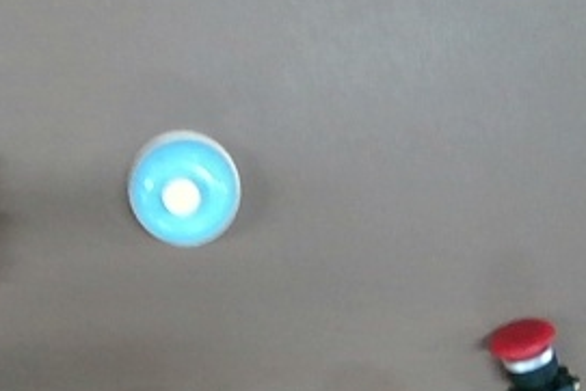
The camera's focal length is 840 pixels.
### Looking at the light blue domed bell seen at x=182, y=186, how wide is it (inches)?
About 2.4in.

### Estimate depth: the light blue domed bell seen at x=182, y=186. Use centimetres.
I'd estimate 44.8cm.

